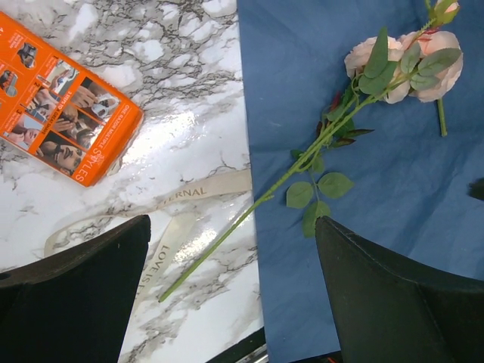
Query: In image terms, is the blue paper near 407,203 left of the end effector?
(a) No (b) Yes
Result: a
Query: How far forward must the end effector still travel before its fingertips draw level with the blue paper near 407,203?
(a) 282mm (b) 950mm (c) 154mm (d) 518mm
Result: c
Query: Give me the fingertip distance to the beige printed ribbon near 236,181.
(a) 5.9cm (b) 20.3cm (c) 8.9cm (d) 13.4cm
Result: b
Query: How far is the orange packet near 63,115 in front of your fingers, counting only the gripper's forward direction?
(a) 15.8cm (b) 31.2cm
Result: a
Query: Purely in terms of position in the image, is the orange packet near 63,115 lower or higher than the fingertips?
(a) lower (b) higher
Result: b
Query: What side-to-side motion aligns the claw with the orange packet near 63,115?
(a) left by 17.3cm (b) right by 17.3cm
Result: a
